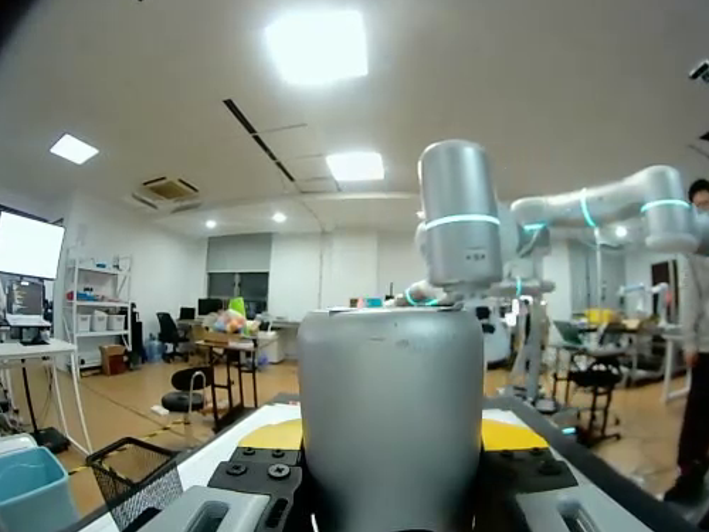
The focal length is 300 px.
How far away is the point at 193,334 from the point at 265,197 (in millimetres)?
2727

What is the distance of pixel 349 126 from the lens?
8.439ft

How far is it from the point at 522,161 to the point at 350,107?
194.4 cm

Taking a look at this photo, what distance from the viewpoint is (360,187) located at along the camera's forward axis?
3.959m

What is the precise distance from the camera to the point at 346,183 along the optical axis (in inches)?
150.24

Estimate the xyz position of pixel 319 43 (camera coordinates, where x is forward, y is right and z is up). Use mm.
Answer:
(1481, -271, 1380)

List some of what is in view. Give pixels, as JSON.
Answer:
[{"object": "probe", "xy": [392, 468]}]

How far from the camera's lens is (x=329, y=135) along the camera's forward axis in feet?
8.929

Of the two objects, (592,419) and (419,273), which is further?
(419,273)

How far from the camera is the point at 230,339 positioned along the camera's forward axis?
2.030 m

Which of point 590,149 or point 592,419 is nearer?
point 592,419

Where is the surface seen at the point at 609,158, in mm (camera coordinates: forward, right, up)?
(2219, 2657, 1272)

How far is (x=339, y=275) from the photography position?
16.694 ft

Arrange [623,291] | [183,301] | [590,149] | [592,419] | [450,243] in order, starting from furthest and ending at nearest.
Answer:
[183,301], [623,291], [590,149], [592,419], [450,243]

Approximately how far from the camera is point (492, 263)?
32.3 cm

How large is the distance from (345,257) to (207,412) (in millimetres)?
3428

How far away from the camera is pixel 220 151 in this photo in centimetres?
285.7

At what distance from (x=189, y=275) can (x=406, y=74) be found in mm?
5343
